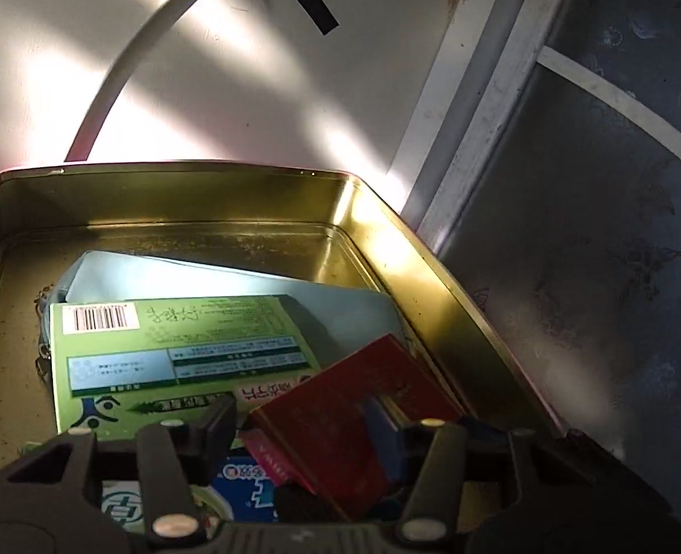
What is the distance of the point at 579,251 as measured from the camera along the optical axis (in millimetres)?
407

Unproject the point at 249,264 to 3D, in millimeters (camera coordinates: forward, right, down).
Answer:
(336, -73, -10)

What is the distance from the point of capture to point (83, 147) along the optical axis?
0.889 feet

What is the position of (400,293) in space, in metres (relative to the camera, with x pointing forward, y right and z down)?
(0.332, 0.048, 0.013)

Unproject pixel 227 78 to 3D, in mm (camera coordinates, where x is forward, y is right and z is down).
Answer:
(314, -90, -167)

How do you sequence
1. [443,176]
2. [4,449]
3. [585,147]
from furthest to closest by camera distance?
[443,176] > [585,147] > [4,449]

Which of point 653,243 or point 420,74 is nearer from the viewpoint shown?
point 653,243

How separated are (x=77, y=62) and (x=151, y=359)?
0.223 meters

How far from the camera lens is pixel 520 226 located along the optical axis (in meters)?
0.463

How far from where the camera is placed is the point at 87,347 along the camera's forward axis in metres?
0.159

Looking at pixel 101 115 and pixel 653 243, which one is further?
pixel 653 243

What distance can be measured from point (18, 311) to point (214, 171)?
0.595ft

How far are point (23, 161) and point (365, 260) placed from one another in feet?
0.984

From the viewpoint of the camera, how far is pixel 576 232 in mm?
407

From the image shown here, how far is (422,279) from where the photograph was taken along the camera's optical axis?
0.308m

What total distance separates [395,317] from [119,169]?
0.227 m

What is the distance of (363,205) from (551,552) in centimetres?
33.7

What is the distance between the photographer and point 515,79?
0.406 meters

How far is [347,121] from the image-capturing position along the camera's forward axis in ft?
1.402

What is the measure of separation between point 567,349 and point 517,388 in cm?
26.1

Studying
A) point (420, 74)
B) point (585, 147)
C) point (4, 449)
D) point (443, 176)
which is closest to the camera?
point (4, 449)

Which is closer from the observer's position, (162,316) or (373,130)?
(162,316)

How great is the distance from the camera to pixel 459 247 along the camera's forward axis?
1.759 ft
